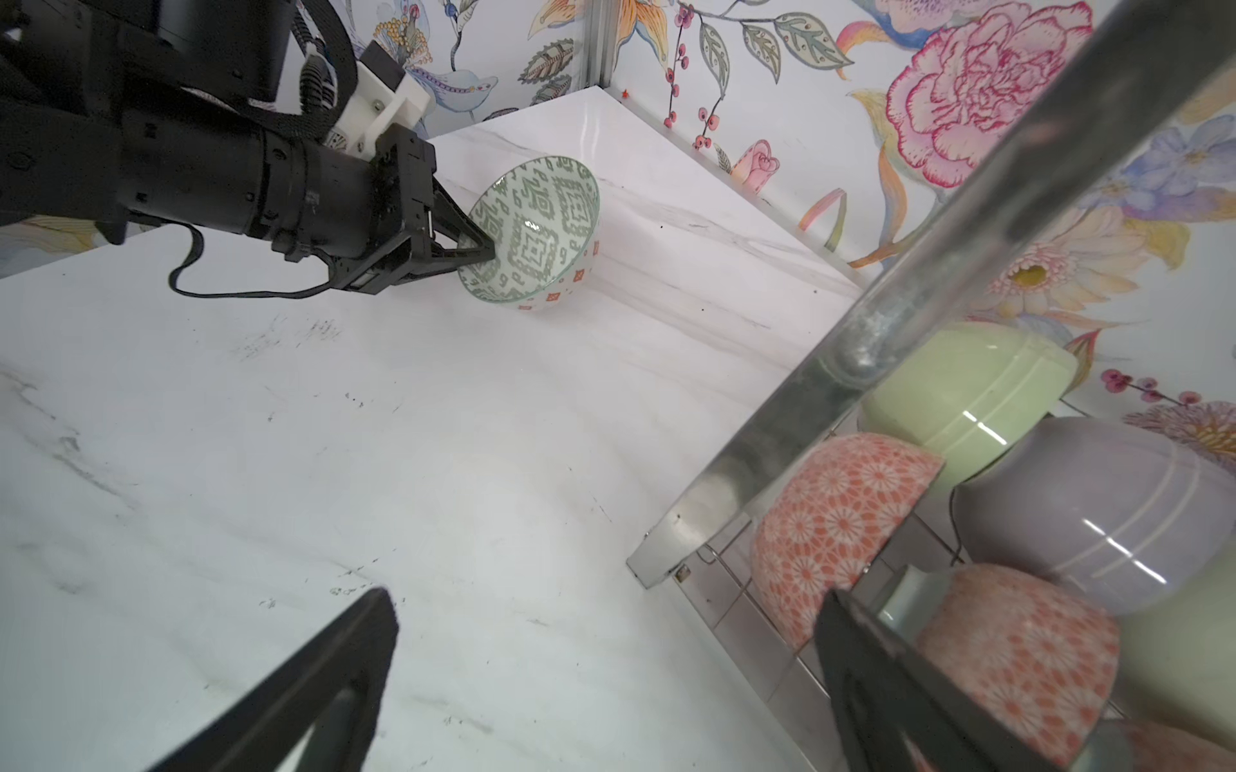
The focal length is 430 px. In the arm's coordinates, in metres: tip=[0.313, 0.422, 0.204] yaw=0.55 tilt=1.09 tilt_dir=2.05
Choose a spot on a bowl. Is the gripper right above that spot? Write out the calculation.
Bowl: at (538, 210)
Spot straight below the gripper: (557, 660)
Error right in the image ≈ -0.034 m
Error up in the image ≈ 0.293 m
Image right, in the arm's axes = (cos(yaw), sin(yaw)) = (cos(0.55), sin(0.55)) = (0.853, 0.523)
Image up, in the arm's axes = (-sin(yaw), cos(yaw)) = (-0.523, 0.853)
Move = error right × image right + error up × image up = -0.034 × (0.853, 0.523) + 0.293 × (-0.523, 0.853) = (-0.182, 0.232) m
Target = tip + move = (0.313, 0.422) + (-0.182, 0.232) = (0.131, 0.654) m
Length of the move = √((-0.182)² + 0.232²) = 0.295 m
Lined up (within 0.02 m)? 0.295 ≥ 0.02, so no
